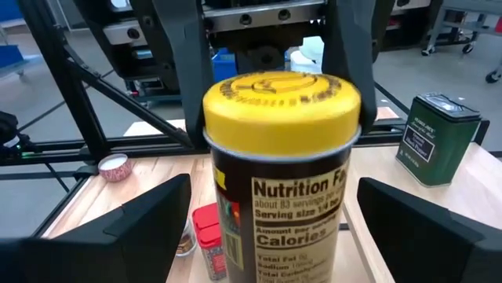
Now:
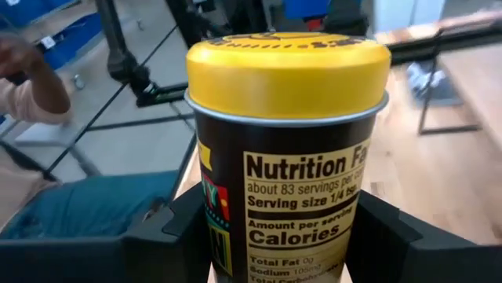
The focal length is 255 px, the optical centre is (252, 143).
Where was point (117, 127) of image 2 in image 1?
out of view
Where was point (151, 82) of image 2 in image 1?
[19, 136]
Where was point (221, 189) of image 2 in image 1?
on the gripper
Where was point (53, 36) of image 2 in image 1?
out of view
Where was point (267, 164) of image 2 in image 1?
moved
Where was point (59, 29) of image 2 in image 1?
out of view
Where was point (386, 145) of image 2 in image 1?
hidden
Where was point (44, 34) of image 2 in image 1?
out of view
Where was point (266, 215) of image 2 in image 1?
moved
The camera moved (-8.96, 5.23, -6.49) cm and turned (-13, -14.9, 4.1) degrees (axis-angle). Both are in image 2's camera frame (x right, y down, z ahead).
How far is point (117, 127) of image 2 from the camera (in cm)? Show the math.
Match in image 1: out of view, so can't triangulate
Depth by eye ~ 230.8 cm
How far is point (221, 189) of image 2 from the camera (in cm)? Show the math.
Match in image 1: it moves with the camera, so can't triangulate
Depth by eye ~ 6.4 cm
